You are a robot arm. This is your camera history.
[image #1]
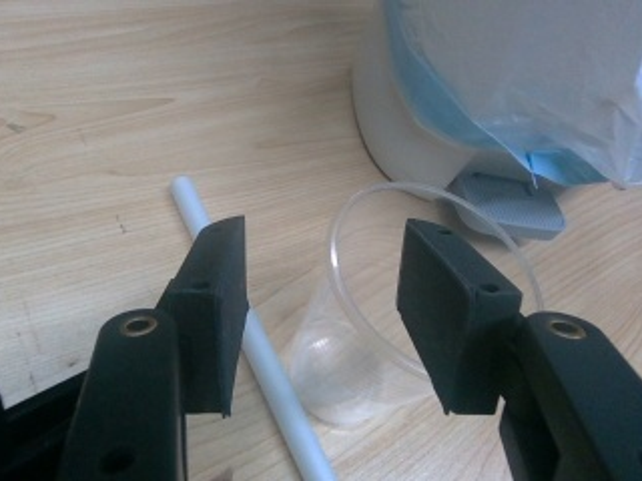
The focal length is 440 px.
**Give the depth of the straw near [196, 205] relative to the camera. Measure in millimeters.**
~225 millimetres

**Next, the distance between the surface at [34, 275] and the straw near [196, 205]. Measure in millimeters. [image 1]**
~82 millimetres

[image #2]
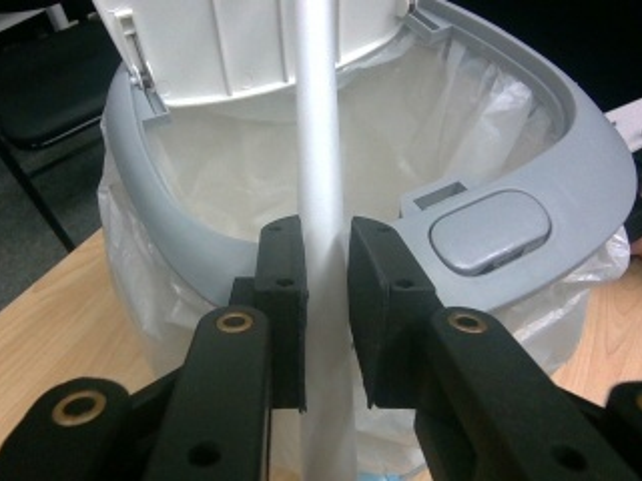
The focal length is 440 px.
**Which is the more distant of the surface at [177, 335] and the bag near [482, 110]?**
the bag near [482, 110]

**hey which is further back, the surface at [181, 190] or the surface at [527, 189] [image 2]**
the surface at [181, 190]

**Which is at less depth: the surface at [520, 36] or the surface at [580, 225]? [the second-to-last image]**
the surface at [520, 36]

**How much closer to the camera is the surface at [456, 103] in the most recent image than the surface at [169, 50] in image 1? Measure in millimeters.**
62 millimetres

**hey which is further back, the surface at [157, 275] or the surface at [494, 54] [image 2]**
the surface at [494, 54]

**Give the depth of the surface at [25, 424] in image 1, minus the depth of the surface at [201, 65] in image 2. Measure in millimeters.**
-147 millimetres

